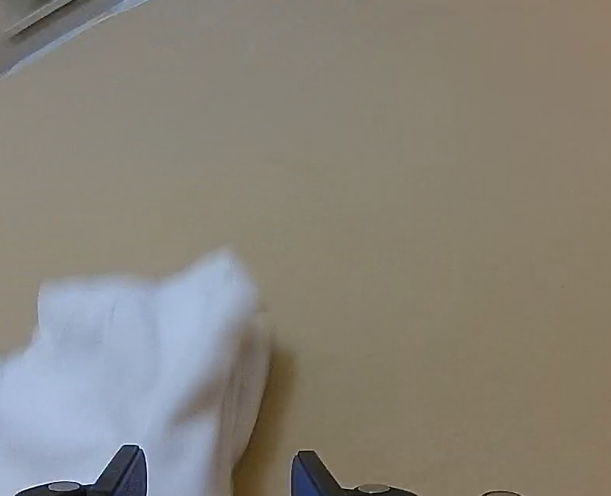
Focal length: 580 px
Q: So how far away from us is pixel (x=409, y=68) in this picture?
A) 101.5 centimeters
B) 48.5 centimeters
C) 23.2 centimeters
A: B) 48.5 centimeters
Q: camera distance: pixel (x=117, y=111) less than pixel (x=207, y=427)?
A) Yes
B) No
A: B) No
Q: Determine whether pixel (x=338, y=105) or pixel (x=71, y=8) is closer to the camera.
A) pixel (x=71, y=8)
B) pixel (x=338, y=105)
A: B) pixel (x=338, y=105)
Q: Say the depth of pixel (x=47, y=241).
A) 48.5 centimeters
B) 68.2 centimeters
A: A) 48.5 centimeters
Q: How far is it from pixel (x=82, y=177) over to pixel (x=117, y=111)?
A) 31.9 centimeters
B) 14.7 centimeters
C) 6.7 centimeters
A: B) 14.7 centimeters
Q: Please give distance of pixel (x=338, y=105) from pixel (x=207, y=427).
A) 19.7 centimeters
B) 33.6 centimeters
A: B) 33.6 centimeters
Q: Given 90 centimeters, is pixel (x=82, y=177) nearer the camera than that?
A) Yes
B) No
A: A) Yes
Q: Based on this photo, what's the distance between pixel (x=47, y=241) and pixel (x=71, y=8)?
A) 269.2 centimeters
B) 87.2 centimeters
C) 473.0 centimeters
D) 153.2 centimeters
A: D) 153.2 centimeters
